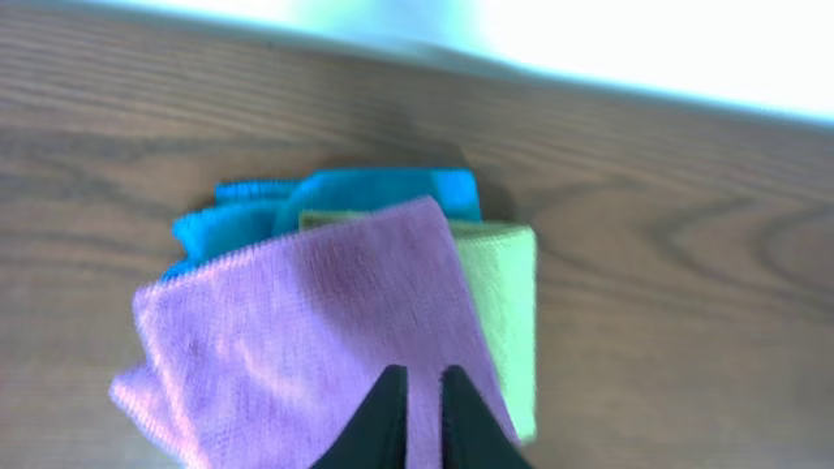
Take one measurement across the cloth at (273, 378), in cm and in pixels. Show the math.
Physical span ≈ 15.7 cm
Edges: (135, 422), (475, 316)
Span in pixels = √((475 - 135)² + (422 - 316)²) = 356 px
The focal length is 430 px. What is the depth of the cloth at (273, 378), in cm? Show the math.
Distance = focal length × physical span / span in pixels = 430 × 15.7 / 356 = 19.0 cm
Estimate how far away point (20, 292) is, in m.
0.237
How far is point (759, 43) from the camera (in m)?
0.287
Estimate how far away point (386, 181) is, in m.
0.246
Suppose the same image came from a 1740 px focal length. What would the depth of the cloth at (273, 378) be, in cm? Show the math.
Distance = focal length × physical span / span in pixels = 1740 × 15.7 / 356 = 76.7 cm
